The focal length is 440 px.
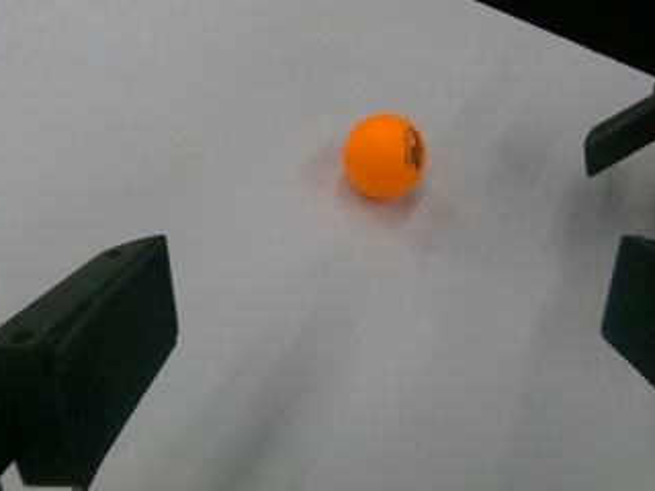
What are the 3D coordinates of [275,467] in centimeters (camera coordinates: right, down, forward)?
(-1.8, 7.5, 15.0)

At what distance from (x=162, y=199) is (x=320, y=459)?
0.131 meters

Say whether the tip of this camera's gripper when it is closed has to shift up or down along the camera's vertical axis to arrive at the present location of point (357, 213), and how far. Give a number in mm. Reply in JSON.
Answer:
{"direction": "up", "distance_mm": 22}

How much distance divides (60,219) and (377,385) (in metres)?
0.149

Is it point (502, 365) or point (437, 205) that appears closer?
point (502, 365)

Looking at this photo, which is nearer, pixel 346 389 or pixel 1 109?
pixel 346 389

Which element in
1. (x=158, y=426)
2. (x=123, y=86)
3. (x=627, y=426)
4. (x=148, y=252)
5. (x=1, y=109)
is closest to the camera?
(x=148, y=252)

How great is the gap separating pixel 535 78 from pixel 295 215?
22.0 cm

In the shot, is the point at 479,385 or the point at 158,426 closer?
the point at 158,426

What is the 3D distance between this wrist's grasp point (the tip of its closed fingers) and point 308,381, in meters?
0.075

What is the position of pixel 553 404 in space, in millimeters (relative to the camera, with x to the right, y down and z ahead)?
(93, 65, 178)

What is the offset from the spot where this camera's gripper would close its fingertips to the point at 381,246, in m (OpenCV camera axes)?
(0.012, -0.006, 0.098)

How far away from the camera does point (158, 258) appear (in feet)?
0.287

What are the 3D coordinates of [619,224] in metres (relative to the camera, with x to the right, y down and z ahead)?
(0.165, -0.012, 0.244)

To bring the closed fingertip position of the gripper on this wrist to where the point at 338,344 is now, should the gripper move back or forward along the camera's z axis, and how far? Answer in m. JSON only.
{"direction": "forward", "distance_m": 0.066}

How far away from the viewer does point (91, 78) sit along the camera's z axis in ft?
0.795

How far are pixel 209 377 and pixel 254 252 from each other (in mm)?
57

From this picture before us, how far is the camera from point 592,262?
8.88 inches

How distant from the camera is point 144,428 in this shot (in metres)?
0.150

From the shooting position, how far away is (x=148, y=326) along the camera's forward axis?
0.083 meters

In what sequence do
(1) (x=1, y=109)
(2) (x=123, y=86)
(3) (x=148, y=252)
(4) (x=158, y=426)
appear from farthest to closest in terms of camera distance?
(2) (x=123, y=86)
(1) (x=1, y=109)
(4) (x=158, y=426)
(3) (x=148, y=252)

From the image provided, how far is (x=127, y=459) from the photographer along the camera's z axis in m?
0.144

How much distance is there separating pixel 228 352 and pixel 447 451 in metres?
0.089

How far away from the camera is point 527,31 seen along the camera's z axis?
0.350 metres

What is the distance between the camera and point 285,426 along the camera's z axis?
0.158 metres

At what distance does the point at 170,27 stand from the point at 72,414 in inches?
10.93

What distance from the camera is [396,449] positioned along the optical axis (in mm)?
159
